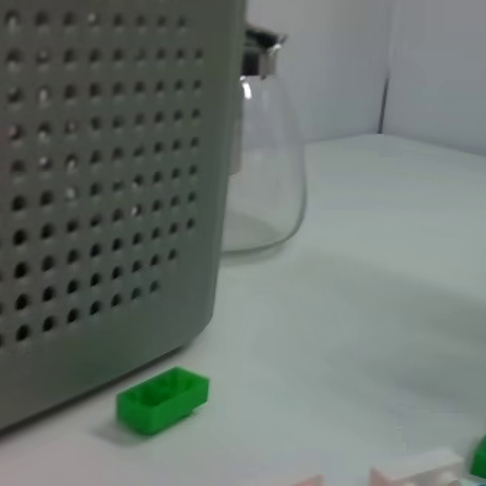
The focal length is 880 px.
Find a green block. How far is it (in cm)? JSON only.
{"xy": [152, 406], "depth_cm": 31.2}
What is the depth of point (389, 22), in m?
0.886
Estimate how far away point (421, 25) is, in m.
0.883
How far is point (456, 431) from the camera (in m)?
0.339
